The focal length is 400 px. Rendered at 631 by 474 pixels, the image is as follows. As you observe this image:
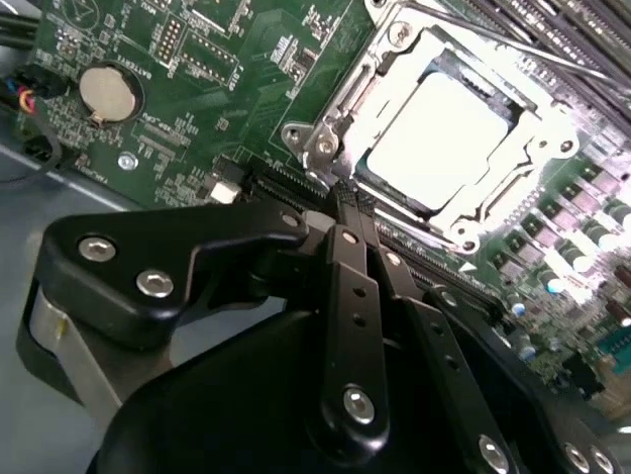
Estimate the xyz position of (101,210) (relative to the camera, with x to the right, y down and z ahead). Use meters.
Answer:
(-0.088, -0.011, 0.164)

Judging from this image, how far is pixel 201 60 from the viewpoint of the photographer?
14.5 cm

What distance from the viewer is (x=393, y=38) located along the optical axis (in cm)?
13.6

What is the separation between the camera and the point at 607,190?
162mm

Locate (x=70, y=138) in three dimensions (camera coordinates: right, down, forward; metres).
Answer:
(-0.100, -0.040, 0.161)

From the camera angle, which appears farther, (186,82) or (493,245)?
(493,245)

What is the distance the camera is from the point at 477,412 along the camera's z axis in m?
0.072

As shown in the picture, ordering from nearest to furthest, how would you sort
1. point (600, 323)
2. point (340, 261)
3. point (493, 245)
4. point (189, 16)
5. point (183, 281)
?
point (183, 281), point (340, 261), point (189, 16), point (493, 245), point (600, 323)

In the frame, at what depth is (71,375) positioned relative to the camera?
7.2 centimetres

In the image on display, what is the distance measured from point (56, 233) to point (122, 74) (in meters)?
0.096

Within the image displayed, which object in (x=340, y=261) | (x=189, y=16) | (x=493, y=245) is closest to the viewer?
(x=340, y=261)

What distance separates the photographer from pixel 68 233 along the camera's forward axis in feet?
0.237

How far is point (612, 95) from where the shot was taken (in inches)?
5.80

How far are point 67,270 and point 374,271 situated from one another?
0.079m

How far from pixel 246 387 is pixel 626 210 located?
0.590ft

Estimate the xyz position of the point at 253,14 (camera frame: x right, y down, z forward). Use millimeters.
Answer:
(-21, -77, 138)

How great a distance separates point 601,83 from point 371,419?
0.502ft

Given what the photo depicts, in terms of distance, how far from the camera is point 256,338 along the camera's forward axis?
76 millimetres

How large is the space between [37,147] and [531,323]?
24.1cm

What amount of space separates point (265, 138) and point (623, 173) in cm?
14.9

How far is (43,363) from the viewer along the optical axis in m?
0.079

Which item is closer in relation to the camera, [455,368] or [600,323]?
[455,368]
